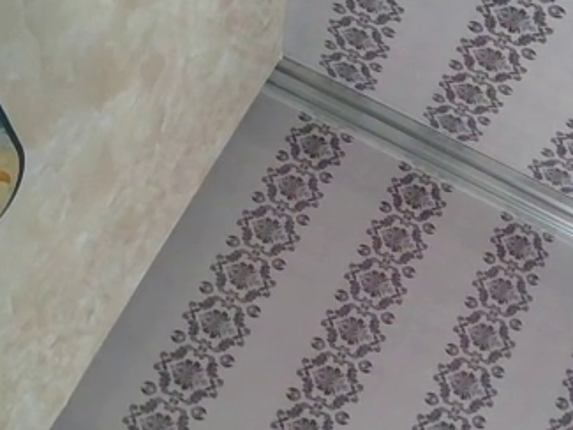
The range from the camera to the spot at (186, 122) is 22 in.
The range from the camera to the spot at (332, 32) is 30 in.
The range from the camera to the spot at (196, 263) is 30 in.
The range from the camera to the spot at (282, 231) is 31 in.
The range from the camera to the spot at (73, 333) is 21 in.
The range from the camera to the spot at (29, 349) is 19 in.
